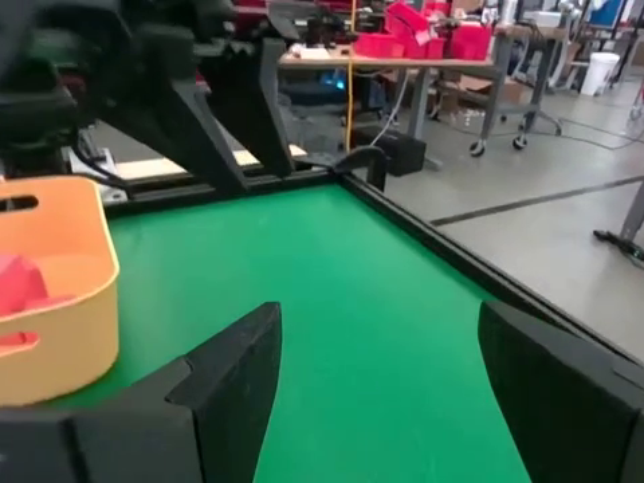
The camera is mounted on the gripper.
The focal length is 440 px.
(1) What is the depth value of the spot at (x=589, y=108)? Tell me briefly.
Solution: Somewhere near 452.2 centimeters.
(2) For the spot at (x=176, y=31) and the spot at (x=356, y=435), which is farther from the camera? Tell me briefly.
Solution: the spot at (x=356, y=435)
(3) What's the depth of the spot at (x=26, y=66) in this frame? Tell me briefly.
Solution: Close to 18.4 centimeters.
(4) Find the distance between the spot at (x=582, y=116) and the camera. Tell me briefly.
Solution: 427.4 centimeters from the camera.
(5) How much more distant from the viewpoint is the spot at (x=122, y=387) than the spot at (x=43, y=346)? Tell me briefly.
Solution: Just about 4.6 centimeters.
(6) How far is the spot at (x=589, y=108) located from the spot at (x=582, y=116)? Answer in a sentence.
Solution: I get 37.2 centimeters.
